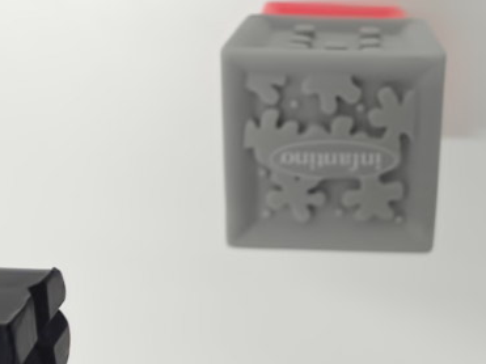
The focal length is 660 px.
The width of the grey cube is 54 mm.
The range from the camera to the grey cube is 165 mm.
